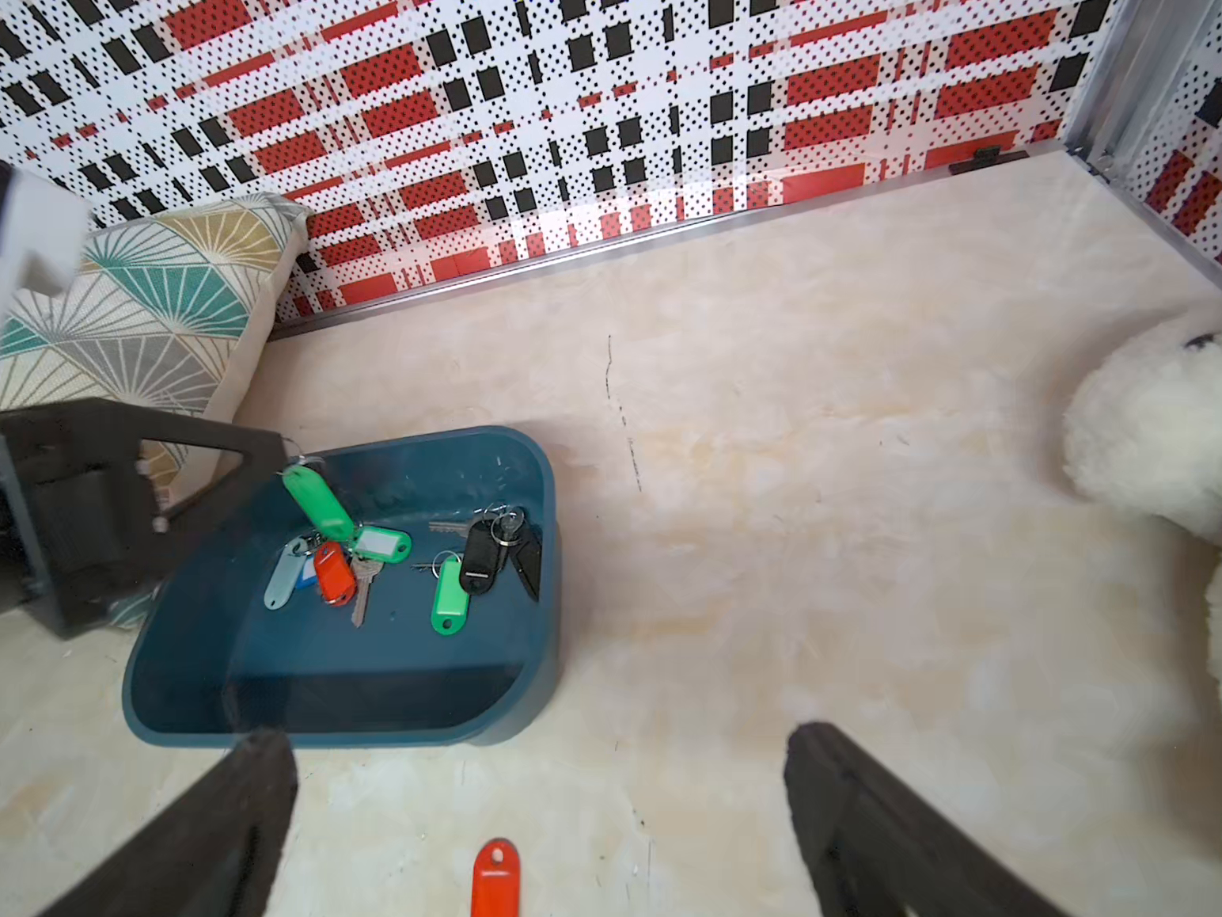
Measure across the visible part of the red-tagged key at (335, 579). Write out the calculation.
Actual size ≈ 4.6 cm
Edges: (326, 543), (343, 605)
Size in the image = sqrt((343 - 326)^2 + (605 - 543)^2) = 64 px
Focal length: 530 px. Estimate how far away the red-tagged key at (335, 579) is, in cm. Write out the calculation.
Distance from the camera = focal length * actual size / size in the image = 530 * 4.6 / 64 = 38.1 cm
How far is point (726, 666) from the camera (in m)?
0.274
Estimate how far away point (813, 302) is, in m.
0.400
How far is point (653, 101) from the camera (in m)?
0.468
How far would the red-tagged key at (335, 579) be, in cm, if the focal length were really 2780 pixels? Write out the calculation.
Distance from the camera = focal length * actual size / size in the image = 2780 * 4.6 / 64 = 199.8 cm
